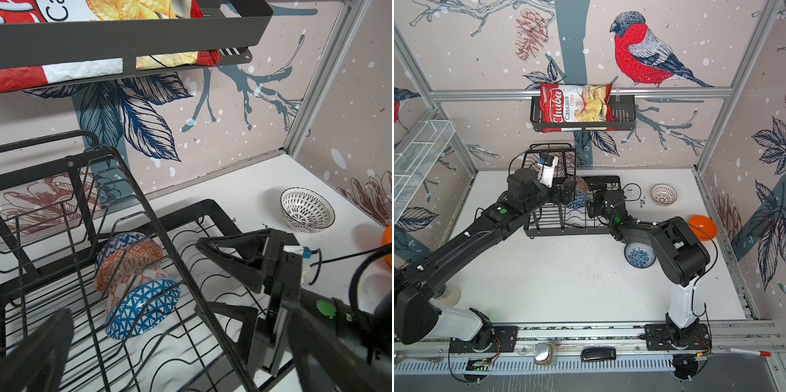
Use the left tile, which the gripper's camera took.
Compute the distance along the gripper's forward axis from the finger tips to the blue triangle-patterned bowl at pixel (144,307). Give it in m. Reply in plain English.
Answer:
Ignoring sideways offset, the blue triangle-patterned bowl at pixel (144,307) is ahead of the fingertips along the gripper's axis by 0.140 m.
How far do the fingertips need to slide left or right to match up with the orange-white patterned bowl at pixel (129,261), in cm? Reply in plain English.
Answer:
Relative to the jaws, the side-to-side position of the orange-white patterned bowl at pixel (129,261) is 7.0 cm left.
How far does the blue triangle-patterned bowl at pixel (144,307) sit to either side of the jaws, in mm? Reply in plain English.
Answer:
With respect to the gripper tips, the lateral displacement of the blue triangle-patterned bowl at pixel (144,307) is 44 mm left.
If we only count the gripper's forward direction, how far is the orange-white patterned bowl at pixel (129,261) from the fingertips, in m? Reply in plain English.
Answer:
The forward distance from the fingertips along the tool axis to the orange-white patterned bowl at pixel (129,261) is 0.189 m.
